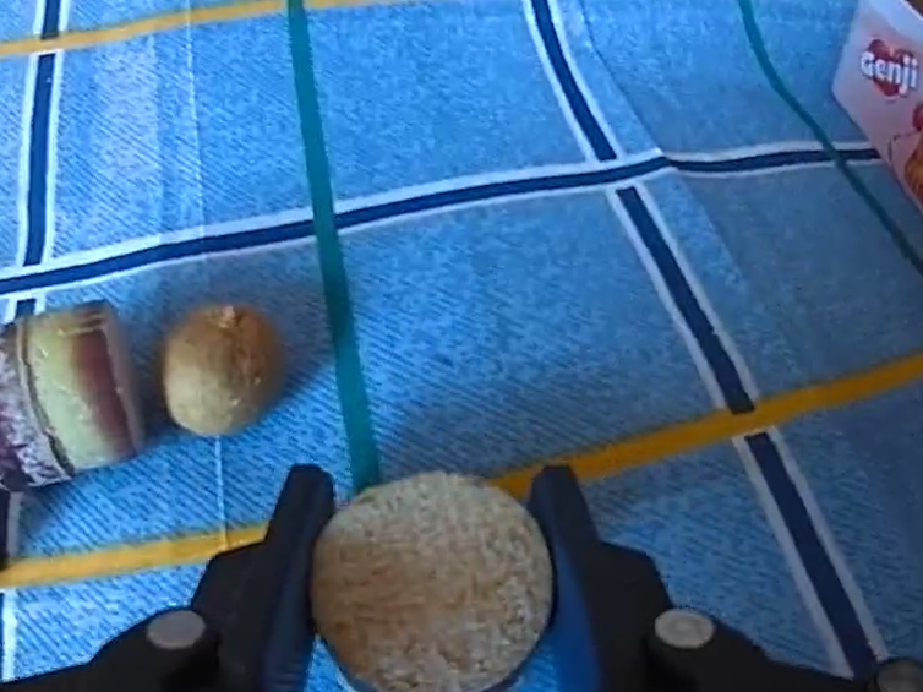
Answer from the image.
> Trimming the picture strip by strip from its top, does the cut half fruit at (433, 583) survive longer than the small brown fruit at (222, 369)?
yes
> Which of the cut half fruit at (433, 583) or the small brown fruit at (222, 369) would a right-to-left scan of the image pass over second?
the small brown fruit
> If a vertical line is drawn on the image halfway between the cut half fruit at (433, 583) and the small brown fruit at (222, 369), is the small brown fruit at (222, 369) to its left or right?
left
> If this image were a map with north pointing up, which of the small brown fruit at (222, 369) or the cut half fruit at (433, 583) would lie further north?
the small brown fruit
